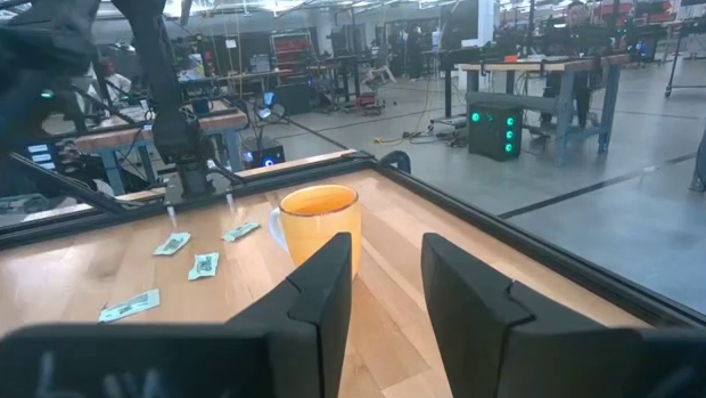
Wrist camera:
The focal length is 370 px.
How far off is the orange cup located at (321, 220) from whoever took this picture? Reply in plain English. 37.1cm or so.
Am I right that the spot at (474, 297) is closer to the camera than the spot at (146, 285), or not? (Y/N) Y
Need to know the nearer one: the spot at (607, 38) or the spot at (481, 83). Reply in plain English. the spot at (607, 38)
